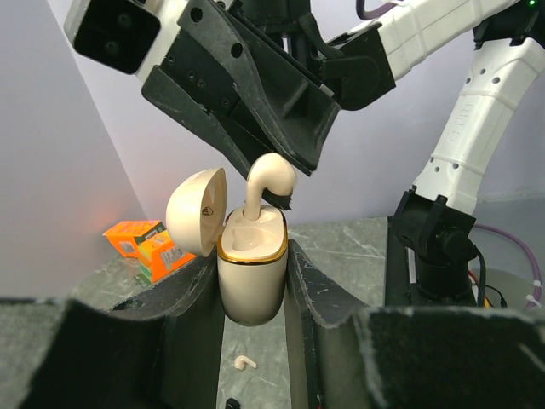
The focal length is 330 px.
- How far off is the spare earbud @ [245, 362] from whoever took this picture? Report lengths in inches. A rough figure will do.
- About 18 in
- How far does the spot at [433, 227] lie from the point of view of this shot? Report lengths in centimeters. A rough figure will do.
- About 38 cm
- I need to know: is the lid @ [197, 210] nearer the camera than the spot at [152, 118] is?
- Yes
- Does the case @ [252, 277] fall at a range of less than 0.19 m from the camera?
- Yes
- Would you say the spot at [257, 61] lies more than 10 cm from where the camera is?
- Yes
